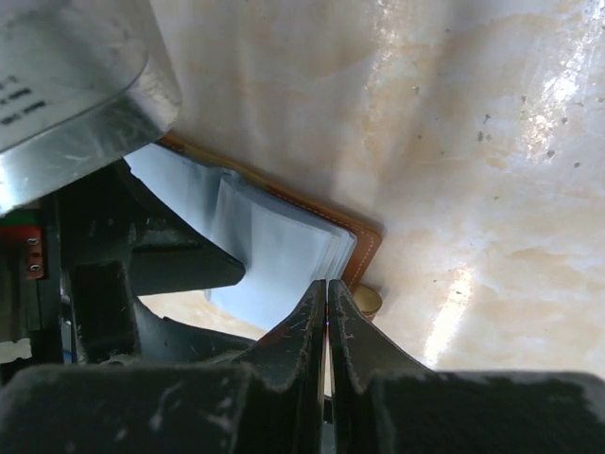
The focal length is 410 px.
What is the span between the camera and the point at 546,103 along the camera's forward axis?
5.07 inches

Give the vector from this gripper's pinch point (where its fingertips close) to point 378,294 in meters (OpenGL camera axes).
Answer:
(0.031, -0.014, -0.063)

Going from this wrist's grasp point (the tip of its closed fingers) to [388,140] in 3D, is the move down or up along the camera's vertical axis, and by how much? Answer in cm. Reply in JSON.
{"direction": "up", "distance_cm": 5.5}

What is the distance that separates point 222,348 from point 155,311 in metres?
0.17

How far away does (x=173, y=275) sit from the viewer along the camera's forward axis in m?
0.19

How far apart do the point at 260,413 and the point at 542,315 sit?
18.6 cm

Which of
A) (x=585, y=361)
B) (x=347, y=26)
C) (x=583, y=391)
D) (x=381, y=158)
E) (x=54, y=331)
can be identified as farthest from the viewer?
(x=585, y=361)

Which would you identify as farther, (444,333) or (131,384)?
(444,333)

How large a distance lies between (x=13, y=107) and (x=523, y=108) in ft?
0.45

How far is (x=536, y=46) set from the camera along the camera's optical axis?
4.74 inches

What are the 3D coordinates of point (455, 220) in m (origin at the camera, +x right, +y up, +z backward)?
(0.065, 0.003, -0.168)

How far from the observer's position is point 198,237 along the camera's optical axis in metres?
0.18

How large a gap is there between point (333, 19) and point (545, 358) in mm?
187

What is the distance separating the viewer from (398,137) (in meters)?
0.16

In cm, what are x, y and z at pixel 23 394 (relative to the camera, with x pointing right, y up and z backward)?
(-2.2, -1.3, -3.4)

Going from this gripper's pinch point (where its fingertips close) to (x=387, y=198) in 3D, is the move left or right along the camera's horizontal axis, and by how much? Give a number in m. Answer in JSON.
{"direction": "right", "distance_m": 0.027}

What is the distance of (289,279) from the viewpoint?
0.21 metres

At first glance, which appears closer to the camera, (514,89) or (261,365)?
(261,365)

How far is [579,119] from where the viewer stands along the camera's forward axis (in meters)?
0.13

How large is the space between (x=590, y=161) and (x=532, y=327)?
3.55 inches

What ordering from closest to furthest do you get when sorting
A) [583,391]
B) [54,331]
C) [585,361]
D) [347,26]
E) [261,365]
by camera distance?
[583,391] → [261,365] → [54,331] → [347,26] → [585,361]

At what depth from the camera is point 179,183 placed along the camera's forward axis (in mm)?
206

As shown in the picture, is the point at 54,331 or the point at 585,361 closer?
the point at 54,331

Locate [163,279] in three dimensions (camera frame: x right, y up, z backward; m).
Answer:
(-0.061, -0.023, -0.186)

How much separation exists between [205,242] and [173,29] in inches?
3.39

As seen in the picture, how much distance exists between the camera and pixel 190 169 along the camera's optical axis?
19.7 centimetres

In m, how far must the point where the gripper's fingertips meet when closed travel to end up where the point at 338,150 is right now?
0.06
